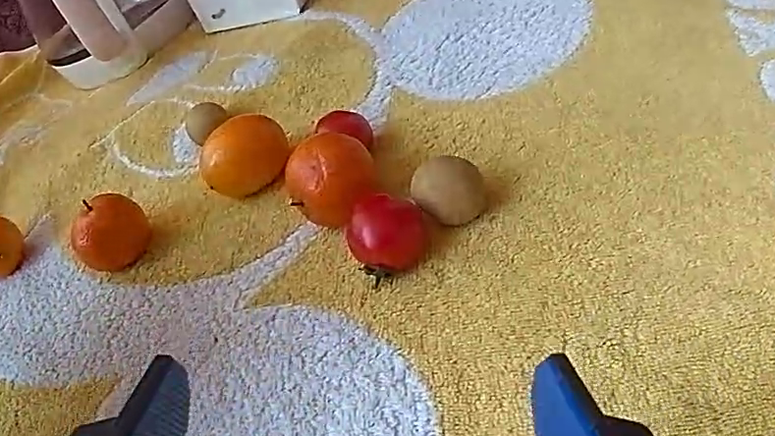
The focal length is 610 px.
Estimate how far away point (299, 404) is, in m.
0.201
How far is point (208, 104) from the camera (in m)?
0.341
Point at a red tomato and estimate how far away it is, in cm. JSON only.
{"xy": [386, 235], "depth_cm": 21.9}
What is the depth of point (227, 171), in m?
0.283
